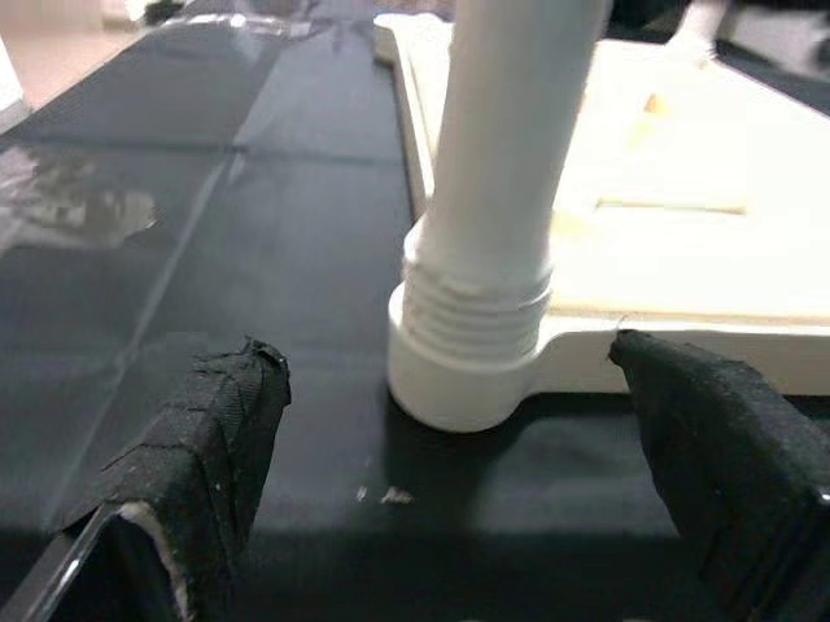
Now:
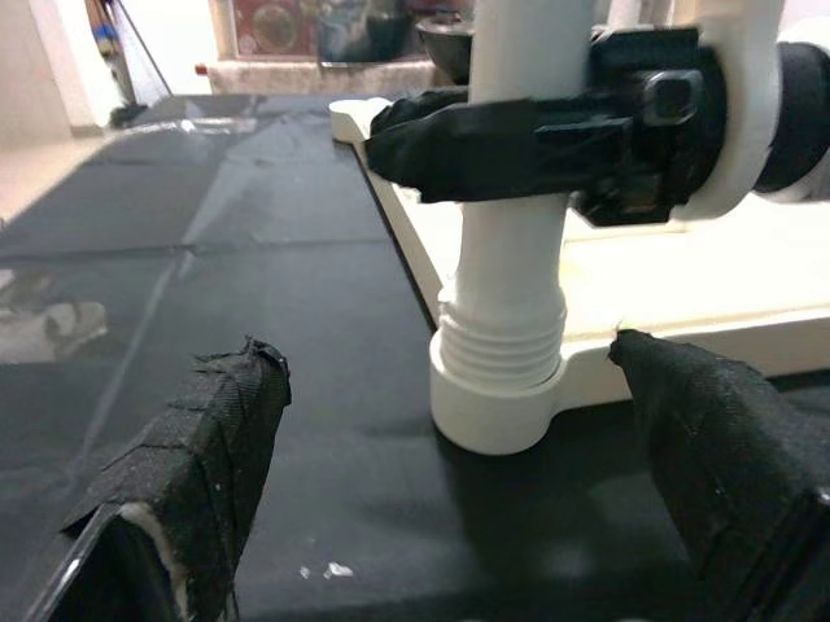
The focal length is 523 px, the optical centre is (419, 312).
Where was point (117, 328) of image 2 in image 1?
[166, 221]
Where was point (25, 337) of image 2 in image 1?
[69, 223]
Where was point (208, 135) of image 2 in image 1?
[258, 35]
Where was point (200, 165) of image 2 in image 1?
[250, 65]
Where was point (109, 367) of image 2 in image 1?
[158, 262]
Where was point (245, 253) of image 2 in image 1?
[297, 162]
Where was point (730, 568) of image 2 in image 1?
on the gripper
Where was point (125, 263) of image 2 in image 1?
[172, 158]
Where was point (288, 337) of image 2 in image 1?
[342, 254]
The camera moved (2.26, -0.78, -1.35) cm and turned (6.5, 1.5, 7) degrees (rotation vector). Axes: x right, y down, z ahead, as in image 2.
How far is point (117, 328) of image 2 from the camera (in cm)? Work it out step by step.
In image 1: (166, 221)
Lens distortion: small
Corrected for the turn = (166, 221) rotated by (-6.5, -1.5, -7) degrees = (146, 313)
Shift in x = 146 - 117 = 29 px
Pixels from centre = 146 - 419 = -273 px
Depth = (focal length · move right - pixels from centre · move ahead) / shift = (523 · 2.26 - (-273) · (-1.35)) / 29 = (1181.98 - 368.55) / 29 = 813.43 / 29 = 28.0 cm
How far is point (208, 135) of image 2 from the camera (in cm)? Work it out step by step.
In image 1: (258, 35)
Lens distortion: small
Corrected for the turn = (258, 35) rotated by (-6.5, -1.5, -7) degrees = (223, 126)
Shift in x = 223 - 208 = 15 px
Pixels from centre = 223 - 419 = -196 px
Depth = (focal length · move right - pixels from centre · move ahead) / shift = (523 · 2.26 - (-196) · (-1.35)) / 15 = (1181.98 - 264.6) / 15 = 917.38 / 15 = 61.2 cm
